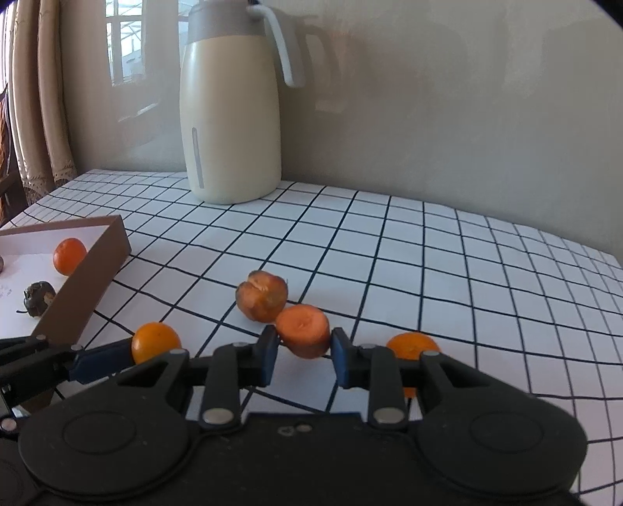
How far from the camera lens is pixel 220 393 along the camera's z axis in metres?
0.066

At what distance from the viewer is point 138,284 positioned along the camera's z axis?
24.1 centimetres

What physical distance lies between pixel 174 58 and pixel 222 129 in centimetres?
24.9

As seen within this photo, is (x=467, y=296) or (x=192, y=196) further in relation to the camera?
(x=192, y=196)

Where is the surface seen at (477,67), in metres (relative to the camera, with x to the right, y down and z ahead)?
(0.217, -0.248, 0.252)

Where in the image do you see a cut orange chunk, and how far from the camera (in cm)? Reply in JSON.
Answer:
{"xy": [303, 330], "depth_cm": 13.8}

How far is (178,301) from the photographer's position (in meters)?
0.226

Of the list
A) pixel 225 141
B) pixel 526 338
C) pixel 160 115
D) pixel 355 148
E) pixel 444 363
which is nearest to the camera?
pixel 444 363

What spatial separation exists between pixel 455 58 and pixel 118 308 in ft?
1.515

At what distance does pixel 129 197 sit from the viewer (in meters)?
0.403

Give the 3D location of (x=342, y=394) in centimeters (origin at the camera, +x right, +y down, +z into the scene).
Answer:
(2.3, 7.8, 16.2)

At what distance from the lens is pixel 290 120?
383 mm

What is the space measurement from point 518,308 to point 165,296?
1.032 feet

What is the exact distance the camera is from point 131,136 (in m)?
0.493

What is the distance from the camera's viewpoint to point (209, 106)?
28.5cm

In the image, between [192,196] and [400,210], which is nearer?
[400,210]

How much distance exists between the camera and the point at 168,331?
15.6cm

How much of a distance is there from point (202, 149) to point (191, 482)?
34.5cm
